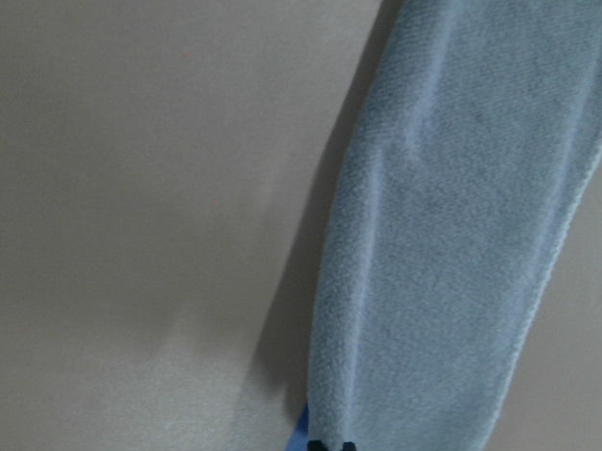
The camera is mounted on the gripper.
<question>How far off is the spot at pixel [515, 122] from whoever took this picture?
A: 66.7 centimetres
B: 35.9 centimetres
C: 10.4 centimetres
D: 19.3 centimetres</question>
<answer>D</answer>
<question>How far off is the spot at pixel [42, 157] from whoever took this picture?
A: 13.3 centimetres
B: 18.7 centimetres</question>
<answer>A</answer>
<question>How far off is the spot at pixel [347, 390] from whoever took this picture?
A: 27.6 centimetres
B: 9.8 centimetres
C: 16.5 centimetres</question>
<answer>C</answer>
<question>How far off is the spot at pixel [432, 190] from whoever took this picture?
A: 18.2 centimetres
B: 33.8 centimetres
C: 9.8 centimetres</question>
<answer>A</answer>
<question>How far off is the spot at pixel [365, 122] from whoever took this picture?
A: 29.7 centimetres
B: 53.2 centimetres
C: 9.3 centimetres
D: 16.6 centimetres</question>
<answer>D</answer>
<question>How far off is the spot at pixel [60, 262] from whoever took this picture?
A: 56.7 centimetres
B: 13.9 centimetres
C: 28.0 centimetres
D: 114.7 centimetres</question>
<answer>B</answer>
